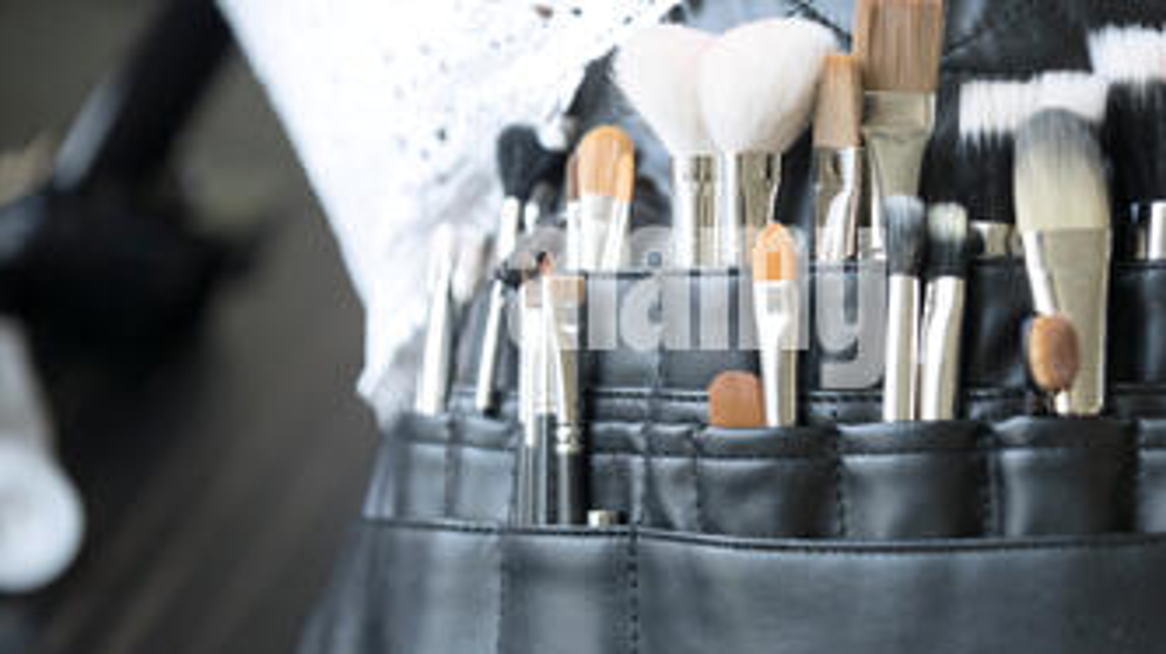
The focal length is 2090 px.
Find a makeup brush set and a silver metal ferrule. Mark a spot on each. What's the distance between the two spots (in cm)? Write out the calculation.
Makeup brush set: pixel (908, 215), depth ≈ 54.7 cm
Silver metal ferrule: pixel (498, 306), depth ≈ 61.8 cm
Offset across the image ≈ 11.6 cm
Depth offset = 61.8 - 54.7 = 7.1 cm
Straight-line distance = √(offset across the image² + depth offset²) = √(11.6² + 7.1²) = 13.6 cm
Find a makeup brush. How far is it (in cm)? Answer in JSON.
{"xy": [1066, 239], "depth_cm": 54.3}
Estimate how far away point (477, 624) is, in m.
0.603
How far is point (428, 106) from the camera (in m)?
0.653
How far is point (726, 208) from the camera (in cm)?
57.5
